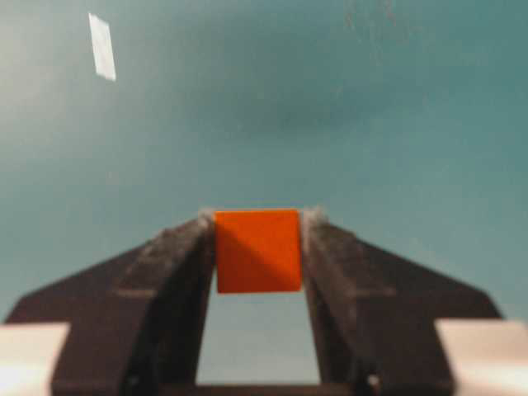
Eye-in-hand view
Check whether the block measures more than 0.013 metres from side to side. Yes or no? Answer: yes
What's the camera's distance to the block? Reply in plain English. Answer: The block appears at a camera distance of 0.154 metres.
